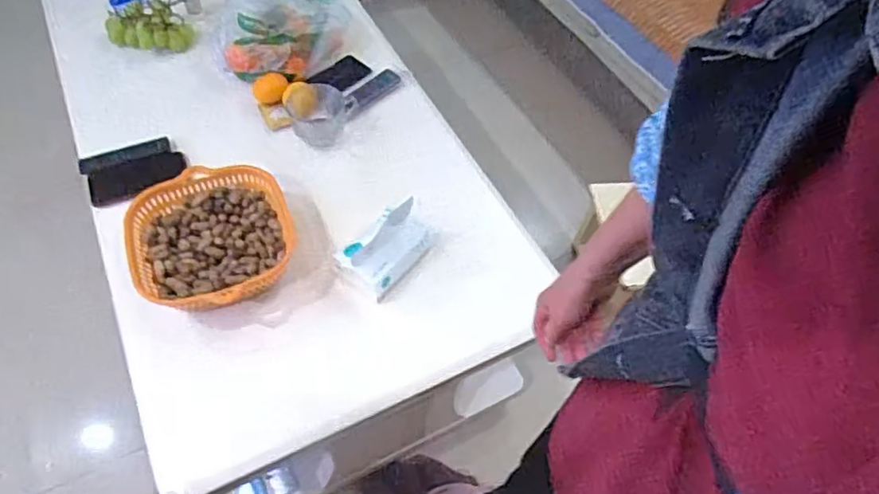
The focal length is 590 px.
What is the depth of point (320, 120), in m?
1.064
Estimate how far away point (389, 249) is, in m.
0.877
